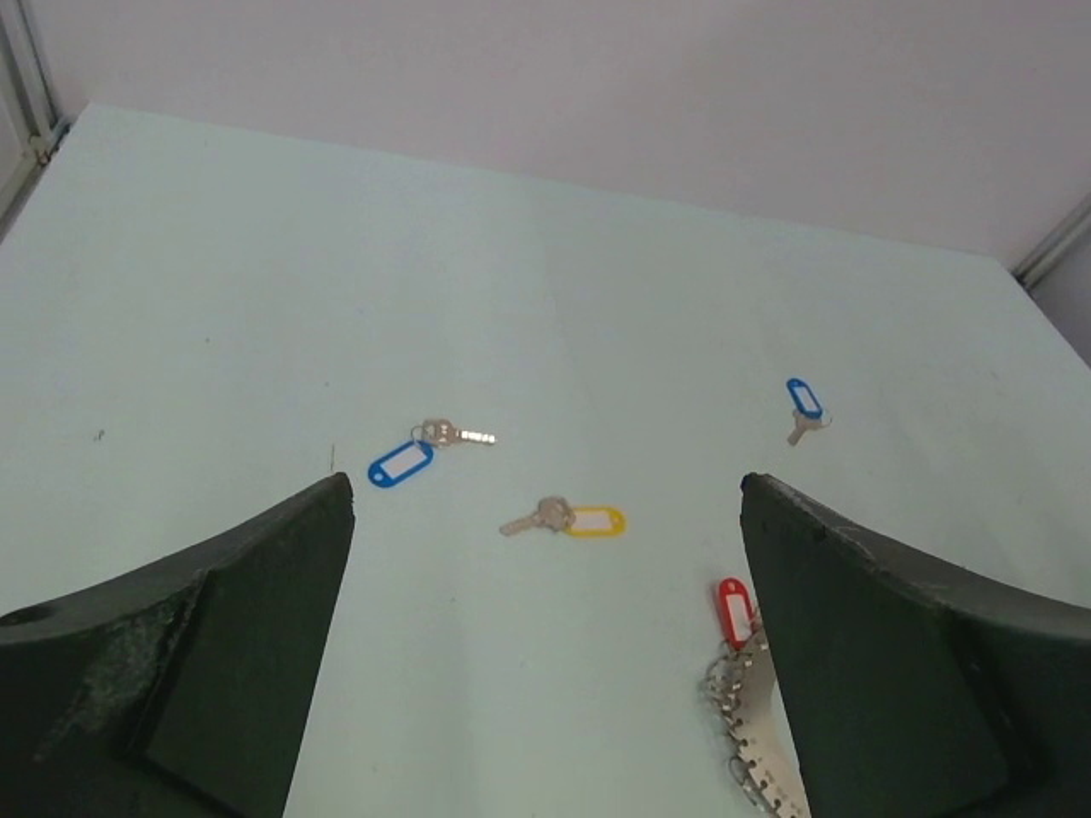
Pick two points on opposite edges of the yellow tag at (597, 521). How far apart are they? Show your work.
Actual size ≈ 3.9 cm
Edges: (573, 521), (626, 521)
Size in the image = 626 - 573 = 53 px
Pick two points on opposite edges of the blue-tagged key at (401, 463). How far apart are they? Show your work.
Actual size ≈ 4.8 cm
Edges: (370, 481), (431, 446)
Size in the image = √((431 - 370)² + (481 - 446)²) = 70 px
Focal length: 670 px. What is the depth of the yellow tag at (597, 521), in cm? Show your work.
Depth = focal length · actual size / size in the image = 670 · 3.9 / 53 = 49.3 cm
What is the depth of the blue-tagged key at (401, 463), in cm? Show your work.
Depth = focal length · actual size / size in the image = 670 · 4.8 / 70 = 45.9 cm
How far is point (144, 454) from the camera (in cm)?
40.5
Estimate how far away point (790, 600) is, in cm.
12.0
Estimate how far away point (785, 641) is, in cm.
12.2
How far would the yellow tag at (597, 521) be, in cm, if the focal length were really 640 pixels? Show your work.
Depth = focal length · actual size / size in the image = 640 · 3.9 / 53 = 47.1 cm
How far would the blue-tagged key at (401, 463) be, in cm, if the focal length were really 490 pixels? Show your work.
Depth = focal length · actual size / size in the image = 490 · 4.8 / 70 = 33.6 cm
